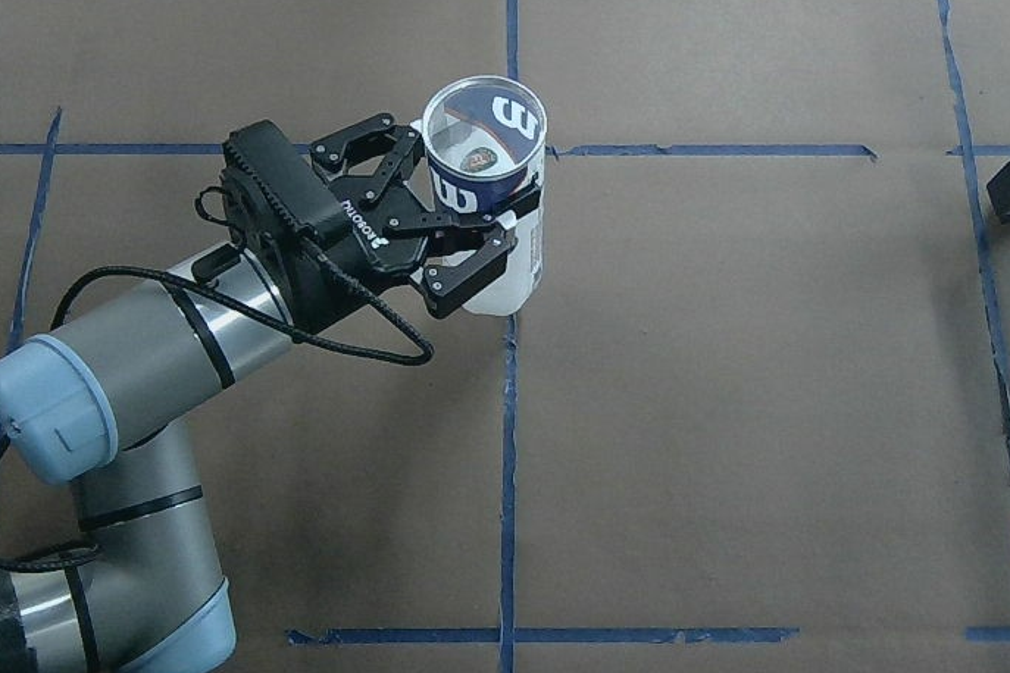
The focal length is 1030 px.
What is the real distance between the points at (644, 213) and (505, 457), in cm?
24.0
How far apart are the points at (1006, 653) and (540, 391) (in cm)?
39.4
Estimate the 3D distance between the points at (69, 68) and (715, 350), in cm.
62.1
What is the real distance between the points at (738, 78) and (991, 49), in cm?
23.3
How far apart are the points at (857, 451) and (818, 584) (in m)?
0.108
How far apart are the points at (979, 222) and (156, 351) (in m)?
0.673
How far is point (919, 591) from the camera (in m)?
0.769
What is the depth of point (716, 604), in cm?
76.4
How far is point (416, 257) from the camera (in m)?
0.619
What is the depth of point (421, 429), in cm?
81.3
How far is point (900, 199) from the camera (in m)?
0.888
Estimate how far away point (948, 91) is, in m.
0.924
